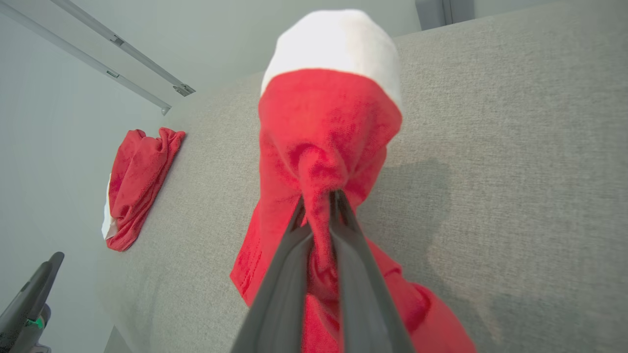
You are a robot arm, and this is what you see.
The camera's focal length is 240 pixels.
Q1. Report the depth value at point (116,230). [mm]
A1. 382

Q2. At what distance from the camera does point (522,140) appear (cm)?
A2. 14.7

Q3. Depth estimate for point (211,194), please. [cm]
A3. 29.7

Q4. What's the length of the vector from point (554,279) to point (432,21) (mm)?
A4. 489

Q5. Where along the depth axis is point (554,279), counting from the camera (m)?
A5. 0.116

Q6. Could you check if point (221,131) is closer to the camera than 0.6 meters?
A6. Yes

